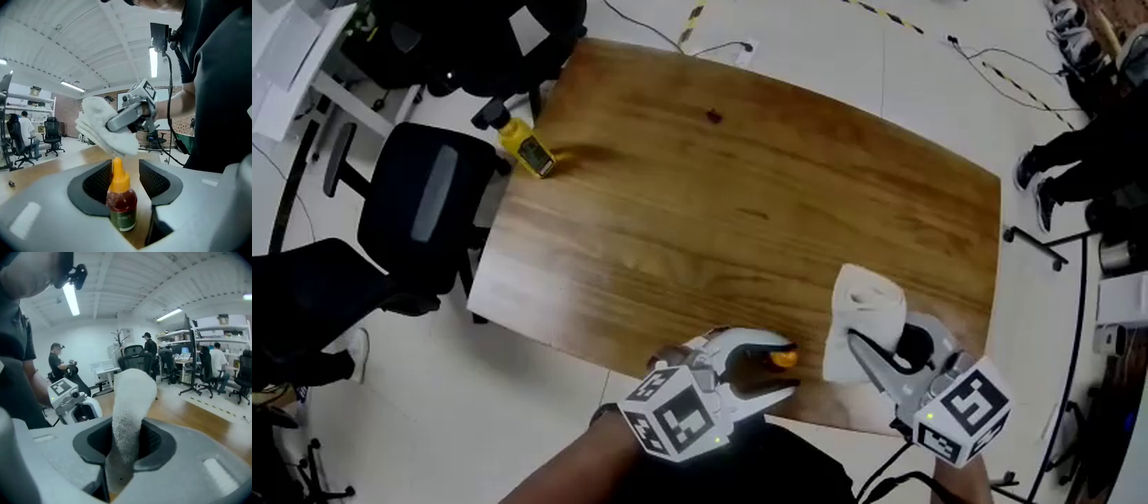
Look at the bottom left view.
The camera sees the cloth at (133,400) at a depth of 8 cm.
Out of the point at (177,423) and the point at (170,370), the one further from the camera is the point at (170,370).
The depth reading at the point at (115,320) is 262 cm.
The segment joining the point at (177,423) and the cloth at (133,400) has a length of 36 cm.
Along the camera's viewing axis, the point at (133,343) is 290 cm out.
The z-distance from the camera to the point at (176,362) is 195 cm.
